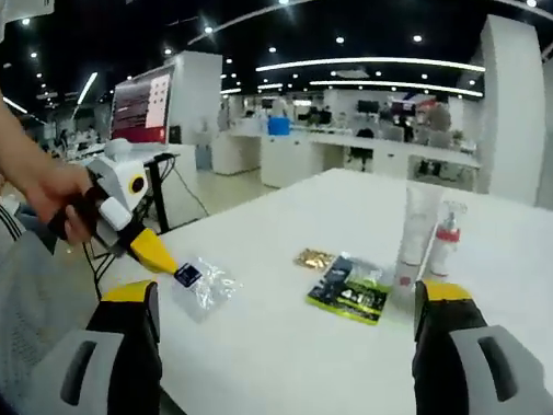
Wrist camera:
estimated depth of the screen at [140, 105]	55.6 cm
the gold packet at [314, 260] depth estimate	45.0 cm
nearest pick (the green-and-black sachet at [349, 288], the white tube at [416, 226])	the white tube
farther item, the white table at [262, 362] vs the spot at pixel [327, 50]	the spot at pixel [327, 50]
